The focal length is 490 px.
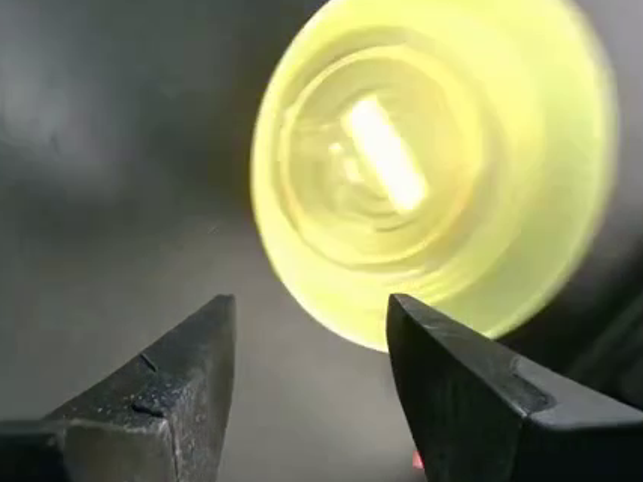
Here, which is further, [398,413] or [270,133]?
[398,413]

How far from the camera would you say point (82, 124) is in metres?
0.153

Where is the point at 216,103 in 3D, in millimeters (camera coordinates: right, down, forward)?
(-36, -47, 166)

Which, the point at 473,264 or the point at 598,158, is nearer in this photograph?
the point at 598,158

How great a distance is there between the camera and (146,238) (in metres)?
0.168

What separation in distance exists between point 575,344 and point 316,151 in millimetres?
159

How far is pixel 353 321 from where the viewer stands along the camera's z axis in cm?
18.9

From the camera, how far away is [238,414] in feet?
0.635

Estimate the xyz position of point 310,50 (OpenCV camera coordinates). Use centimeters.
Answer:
(-0.4, -6.5, 16.6)

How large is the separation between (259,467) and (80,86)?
161mm

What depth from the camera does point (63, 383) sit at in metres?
0.169

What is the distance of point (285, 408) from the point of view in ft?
0.655

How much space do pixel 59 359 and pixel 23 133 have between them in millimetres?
79

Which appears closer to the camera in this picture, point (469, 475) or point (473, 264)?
point (469, 475)

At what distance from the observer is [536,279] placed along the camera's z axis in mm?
189

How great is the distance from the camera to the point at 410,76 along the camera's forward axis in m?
0.182

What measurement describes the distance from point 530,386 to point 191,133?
0.439 feet
